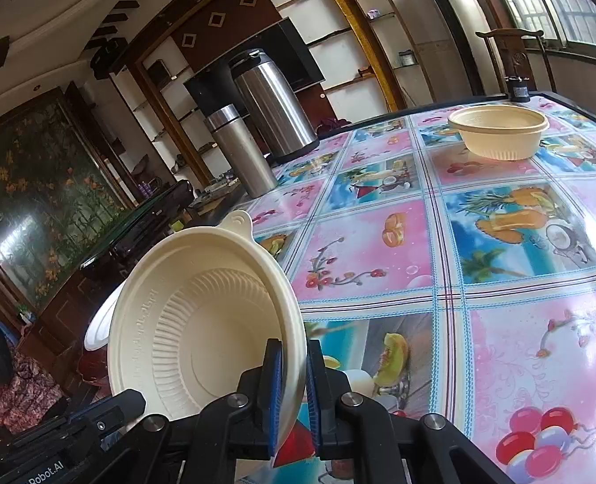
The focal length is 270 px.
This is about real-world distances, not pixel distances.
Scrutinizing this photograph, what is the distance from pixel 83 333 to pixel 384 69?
12.288 feet

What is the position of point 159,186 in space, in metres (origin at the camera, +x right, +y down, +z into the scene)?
(-1.870, -0.809, 3.334)

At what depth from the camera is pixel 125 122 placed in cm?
281.8

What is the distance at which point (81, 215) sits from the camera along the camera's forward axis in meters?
2.421

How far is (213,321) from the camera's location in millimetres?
169

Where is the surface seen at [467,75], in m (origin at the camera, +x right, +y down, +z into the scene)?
(1.365, -1.406, 1.596)

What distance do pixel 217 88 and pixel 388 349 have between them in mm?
2831

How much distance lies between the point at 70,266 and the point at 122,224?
3.651 feet

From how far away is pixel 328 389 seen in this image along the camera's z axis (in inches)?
3.15

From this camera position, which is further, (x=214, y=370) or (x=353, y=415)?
(x=214, y=370)

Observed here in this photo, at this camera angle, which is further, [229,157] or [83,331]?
[83,331]

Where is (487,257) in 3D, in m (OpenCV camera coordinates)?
(0.140, 0.007, 0.166)

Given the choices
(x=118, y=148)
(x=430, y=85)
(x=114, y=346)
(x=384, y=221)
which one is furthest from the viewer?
(x=118, y=148)

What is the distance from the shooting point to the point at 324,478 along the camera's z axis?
0.098 m

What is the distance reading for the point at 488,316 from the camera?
0.432 ft

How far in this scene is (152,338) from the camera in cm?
16.5

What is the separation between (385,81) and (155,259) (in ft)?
8.007

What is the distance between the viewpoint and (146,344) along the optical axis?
16.1 cm

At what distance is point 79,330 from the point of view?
198.9 cm

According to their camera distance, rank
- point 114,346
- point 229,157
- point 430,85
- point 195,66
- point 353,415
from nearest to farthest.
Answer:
1. point 353,415
2. point 114,346
3. point 229,157
4. point 430,85
5. point 195,66

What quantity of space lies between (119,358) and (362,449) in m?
0.168

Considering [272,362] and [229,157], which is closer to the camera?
[272,362]

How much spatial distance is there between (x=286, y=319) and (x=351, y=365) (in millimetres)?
72
